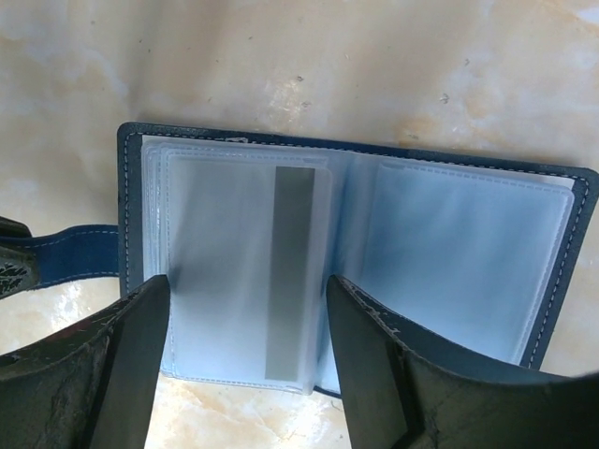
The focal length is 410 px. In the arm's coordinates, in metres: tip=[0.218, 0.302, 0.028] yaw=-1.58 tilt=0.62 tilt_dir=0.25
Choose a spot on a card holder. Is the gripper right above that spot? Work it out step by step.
Card holder: pixel (259, 212)
Going straight down, the gripper lands at: (247, 283)
Offset right in the picture: about 0.004 m
Offset up in the picture: about 0.027 m
Picture right, in the arm's axes = (cos(yaw), sin(yaw)) = (cos(-1.58), sin(-1.58)) = (-0.009, -1.000)
Picture up, in the arm's axes = (-sin(yaw), cos(yaw)) = (1.000, -0.009)
Move = offset right * picture right + offset up * picture up = 0.004 * (-0.009, -1.000) + 0.027 * (1.000, -0.009) = (0.027, -0.004) m
Goal = tip + move = (0.218, 0.302) + (0.027, -0.004) = (0.245, 0.298) m
Distance to move = sqrt(0.027^2 + (-0.004)^2) = 0.027 m
Lined up (within 0.02 m)? 0.027 >= 0.02, so no
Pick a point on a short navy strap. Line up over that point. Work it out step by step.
Short navy strap: pixel (75, 253)
Going straight down, the gripper lands at: (247, 283)
Offset right in the picture: about -0.059 m
Offset up in the picture: about 0.012 m
Picture right, in the arm's axes = (cos(yaw), sin(yaw)) = (cos(-1.58), sin(-1.58)) = (-0.009, -1.000)
Picture up, in the arm's axes = (-sin(yaw), cos(yaw)) = (1.000, -0.009)
Move = offset right * picture right + offset up * picture up = -0.059 * (-0.009, -1.000) + 0.012 * (1.000, -0.009) = (0.013, 0.059) m
Goal = tip + move = (0.218, 0.302) + (0.013, 0.059) = (0.231, 0.361) m
Distance to move = sqrt(0.013^2 + 0.059^2) = 0.060 m
Lined up to begin with (within 0.02 m)? 0.060 >= 0.02, so no
